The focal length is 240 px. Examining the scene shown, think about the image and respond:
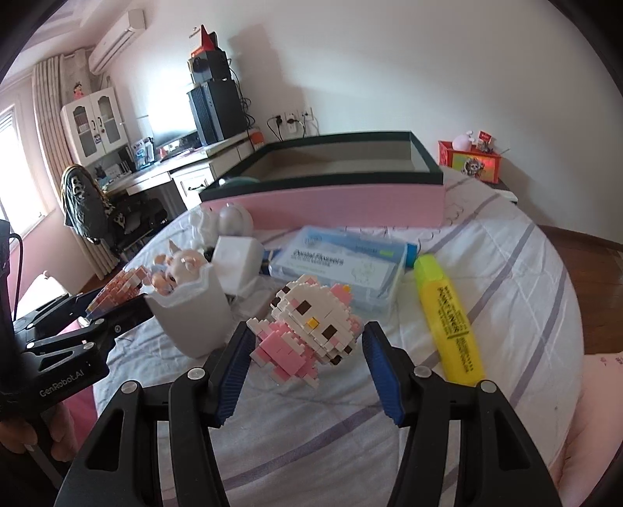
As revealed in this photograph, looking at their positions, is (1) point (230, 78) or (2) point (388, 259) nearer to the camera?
(2) point (388, 259)

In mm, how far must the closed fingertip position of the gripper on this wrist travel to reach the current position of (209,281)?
69

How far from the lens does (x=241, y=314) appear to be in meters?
0.174

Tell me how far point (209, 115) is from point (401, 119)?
1.045 meters

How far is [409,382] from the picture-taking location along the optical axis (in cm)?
7.0

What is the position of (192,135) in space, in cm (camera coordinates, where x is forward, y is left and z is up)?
(135.3, 79.9, 91.7)

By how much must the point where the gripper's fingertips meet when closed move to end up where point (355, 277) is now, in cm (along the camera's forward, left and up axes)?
(1.7, -2.9, 3.0)

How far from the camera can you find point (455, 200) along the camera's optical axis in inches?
9.68

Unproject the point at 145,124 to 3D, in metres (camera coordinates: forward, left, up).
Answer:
(1.468, 1.420, 1.250)

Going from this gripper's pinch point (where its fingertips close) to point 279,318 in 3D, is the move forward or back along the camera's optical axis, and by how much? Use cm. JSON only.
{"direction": "back", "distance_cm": 2.7}

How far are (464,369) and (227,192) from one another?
0.897 feet

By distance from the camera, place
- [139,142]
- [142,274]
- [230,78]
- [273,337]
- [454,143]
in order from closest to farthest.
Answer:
[273,337], [142,274], [454,143], [230,78], [139,142]

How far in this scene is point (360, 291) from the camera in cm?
14.0

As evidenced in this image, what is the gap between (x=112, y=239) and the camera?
1296 millimetres

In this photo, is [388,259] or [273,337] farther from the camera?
[388,259]

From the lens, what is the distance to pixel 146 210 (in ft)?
4.892

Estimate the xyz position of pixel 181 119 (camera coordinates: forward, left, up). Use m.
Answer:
(1.252, 0.864, 1.009)

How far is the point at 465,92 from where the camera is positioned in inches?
32.47

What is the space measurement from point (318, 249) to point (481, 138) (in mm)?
1424

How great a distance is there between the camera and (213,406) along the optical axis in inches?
2.40

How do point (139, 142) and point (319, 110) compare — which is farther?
point (139, 142)

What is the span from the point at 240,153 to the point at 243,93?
463mm

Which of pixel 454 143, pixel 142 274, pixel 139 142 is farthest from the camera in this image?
pixel 139 142

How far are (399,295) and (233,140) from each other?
1.289 metres

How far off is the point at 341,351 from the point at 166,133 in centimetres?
189.9

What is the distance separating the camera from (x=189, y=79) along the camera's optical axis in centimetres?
116.2

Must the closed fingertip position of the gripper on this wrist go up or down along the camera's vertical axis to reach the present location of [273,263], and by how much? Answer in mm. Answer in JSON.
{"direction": "up", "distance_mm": 39}
